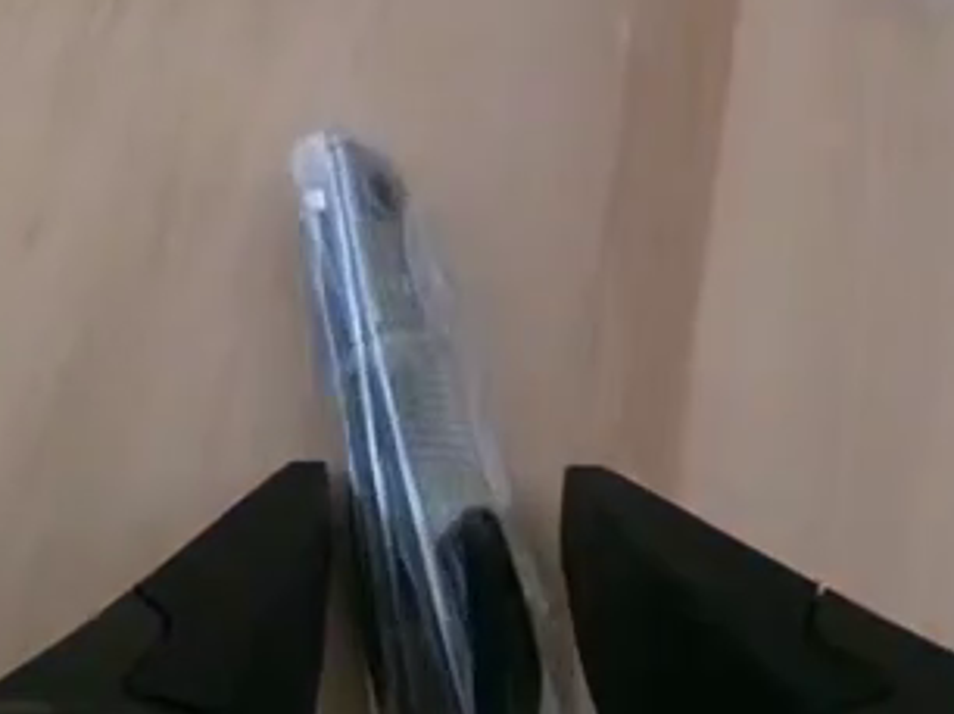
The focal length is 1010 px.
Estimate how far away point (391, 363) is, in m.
0.108
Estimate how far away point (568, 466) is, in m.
0.105
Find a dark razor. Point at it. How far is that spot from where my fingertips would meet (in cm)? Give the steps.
Where the fingertips would meet: pixel (451, 519), depth: about 11.0 cm
Dark razor: pixel (406, 475), depth: about 10.3 cm
Forward = object depth - fingertip depth = 10.3 - 11.0 = -0.7 cm
Right of the fingertips: about -0.5 cm
Down from the fingertips: about -0.5 cm
Total distance = sqrt(forward^2 + right^2 + down^2) = sqrt((-0.7)^2 + (-0.5)^2 + (-0.5)^2) = 1.0 cm
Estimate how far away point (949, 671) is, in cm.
6.2
